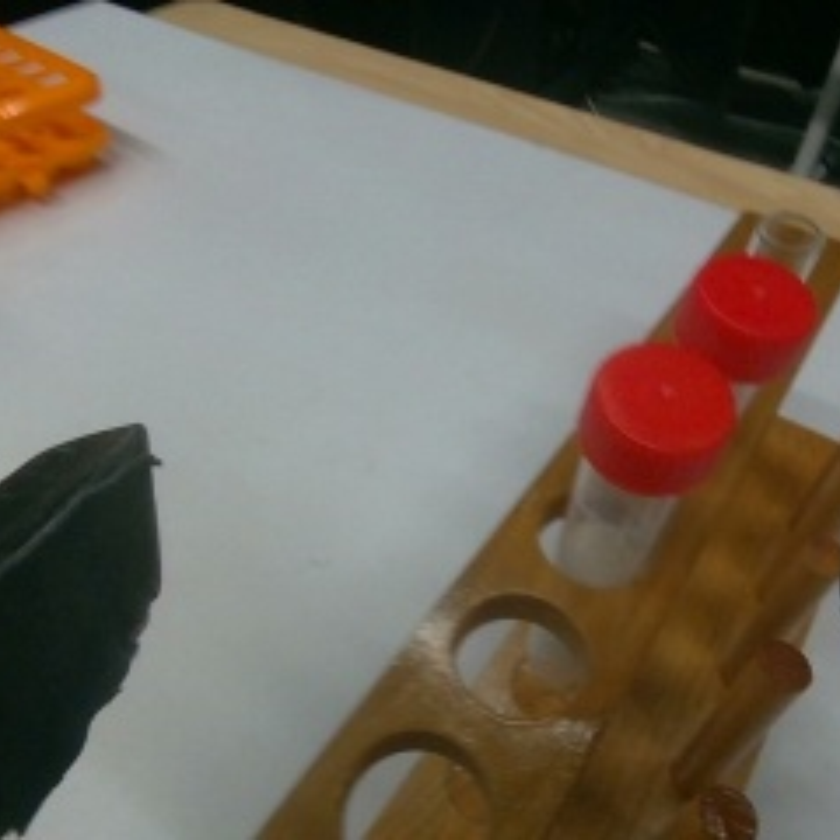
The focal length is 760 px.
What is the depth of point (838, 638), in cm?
22.2
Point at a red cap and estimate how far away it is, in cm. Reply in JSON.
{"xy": [656, 418], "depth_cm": 10.4}
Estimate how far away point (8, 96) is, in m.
0.372
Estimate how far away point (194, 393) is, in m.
0.292
